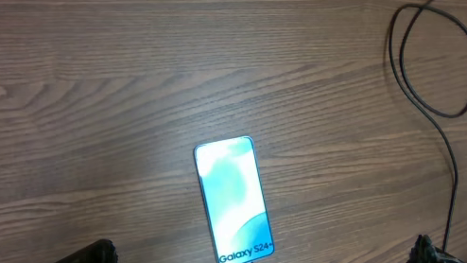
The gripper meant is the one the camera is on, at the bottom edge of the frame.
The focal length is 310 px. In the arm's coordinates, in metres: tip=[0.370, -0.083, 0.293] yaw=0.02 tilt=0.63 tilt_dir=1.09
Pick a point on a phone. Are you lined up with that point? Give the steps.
Phone: at (226, 158)
Spot straight below the gripper: (186, 195)
Error right in the image ≈ 0.047 m
Error up in the image ≈ 0.047 m
Image right, in the arm's axes = (cos(yaw), sin(yaw)) = (cos(0.02), sin(0.02)) = (1.000, 0.020)
Image up, in the arm's axes = (-sin(yaw), cos(yaw)) = (-0.020, 1.000)
Move = error right × image right + error up × image up = 0.047 × (1.000, 0.020) + 0.047 × (-0.020, 1.000) = (0.046, 0.048) m
New position = tip + move = (0.370, -0.083) + (0.046, 0.048) = (0.416, -0.035) m
Distance to move = √(0.046² + 0.048²) = 0.066 m
Lined up (within 0.02 m)? 0.066 ≥ 0.02, so no
